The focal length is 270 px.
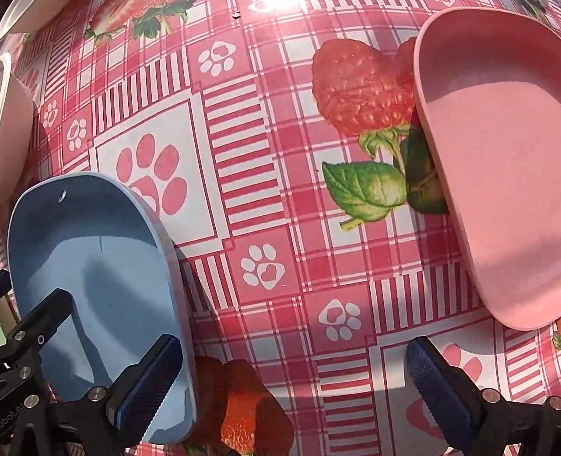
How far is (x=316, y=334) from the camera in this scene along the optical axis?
0.12 meters

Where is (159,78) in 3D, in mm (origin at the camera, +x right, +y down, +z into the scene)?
(-65, -82, 119)

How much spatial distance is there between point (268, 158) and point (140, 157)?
0.223 feet

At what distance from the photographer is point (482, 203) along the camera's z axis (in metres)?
0.10

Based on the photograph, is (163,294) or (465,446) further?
(163,294)

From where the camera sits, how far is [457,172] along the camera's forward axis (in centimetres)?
9.9

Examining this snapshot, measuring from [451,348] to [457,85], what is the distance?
0.13 meters

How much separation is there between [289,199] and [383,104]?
61 mm

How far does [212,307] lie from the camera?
0.12 m

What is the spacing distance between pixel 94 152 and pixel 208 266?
100 millimetres

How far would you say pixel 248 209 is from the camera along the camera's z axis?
118mm

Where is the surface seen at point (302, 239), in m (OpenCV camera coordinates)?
(0.009, 0.005, 0.116)

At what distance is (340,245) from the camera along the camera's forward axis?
114 mm

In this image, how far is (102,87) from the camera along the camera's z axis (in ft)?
0.41

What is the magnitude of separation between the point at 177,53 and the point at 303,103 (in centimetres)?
7.7

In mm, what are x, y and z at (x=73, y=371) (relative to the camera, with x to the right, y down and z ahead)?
(-165, 105, 143)

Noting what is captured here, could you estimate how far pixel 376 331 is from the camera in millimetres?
115

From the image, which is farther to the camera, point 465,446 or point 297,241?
point 297,241

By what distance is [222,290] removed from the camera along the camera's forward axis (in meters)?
0.12

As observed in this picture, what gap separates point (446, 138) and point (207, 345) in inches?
5.97
